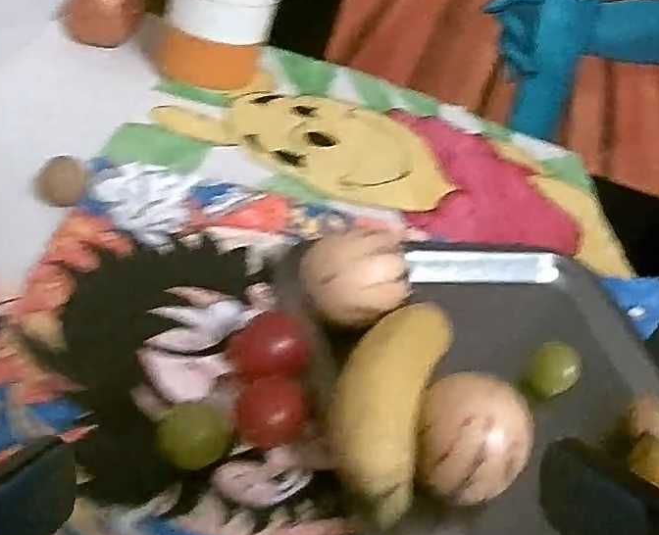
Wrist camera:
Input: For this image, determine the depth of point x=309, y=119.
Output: 55.4 cm or so.
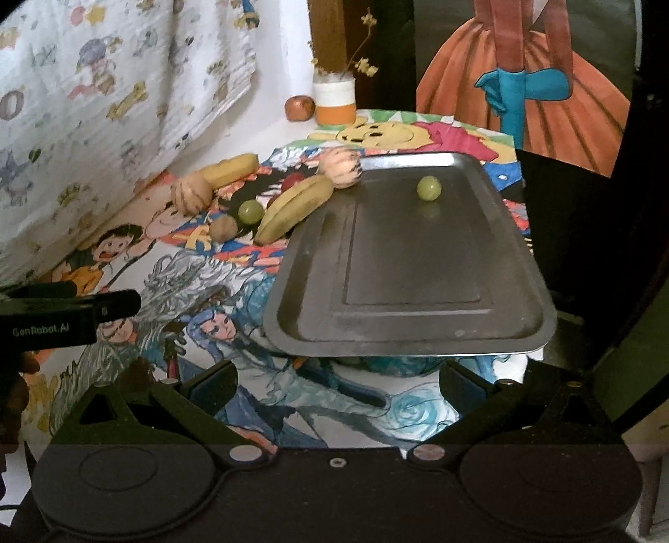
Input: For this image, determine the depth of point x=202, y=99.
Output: 39.9 cm or so.
